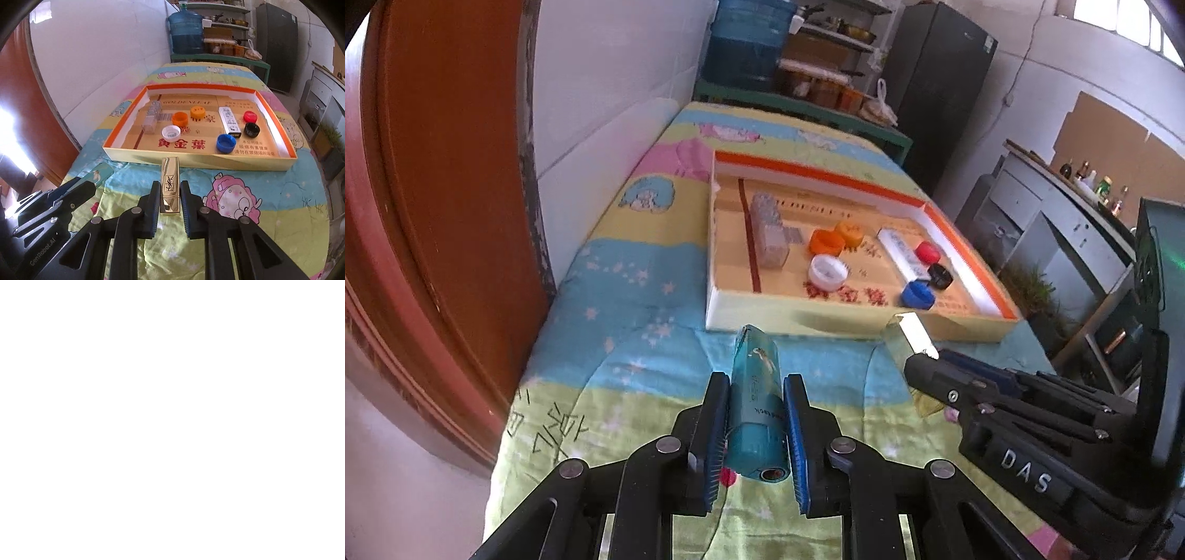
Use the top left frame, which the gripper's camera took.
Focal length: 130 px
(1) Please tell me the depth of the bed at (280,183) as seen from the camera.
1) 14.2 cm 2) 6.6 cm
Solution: 1
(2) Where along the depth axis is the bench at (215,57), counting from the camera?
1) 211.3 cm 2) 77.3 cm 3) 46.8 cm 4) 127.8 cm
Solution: 2
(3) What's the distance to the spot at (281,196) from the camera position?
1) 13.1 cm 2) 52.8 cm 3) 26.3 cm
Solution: 1
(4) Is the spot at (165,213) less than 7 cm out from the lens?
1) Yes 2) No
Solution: 2
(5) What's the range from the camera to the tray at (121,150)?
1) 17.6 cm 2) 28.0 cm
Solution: 1
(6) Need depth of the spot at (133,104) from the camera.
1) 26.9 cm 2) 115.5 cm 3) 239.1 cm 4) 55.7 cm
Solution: 1
